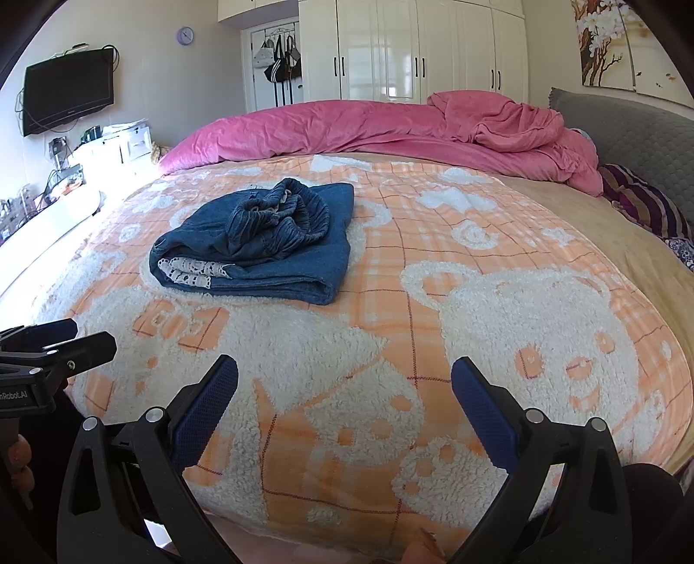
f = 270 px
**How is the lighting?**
Bright, with glare at the left

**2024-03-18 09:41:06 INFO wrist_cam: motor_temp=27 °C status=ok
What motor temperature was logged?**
27 °C

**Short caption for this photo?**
Gripper facing clothing on a bed

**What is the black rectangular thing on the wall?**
It is a wall-mounted flat-screen TV.

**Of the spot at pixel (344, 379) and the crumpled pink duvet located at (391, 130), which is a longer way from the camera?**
The crumpled pink duvet located at (391, 130) is deeper.

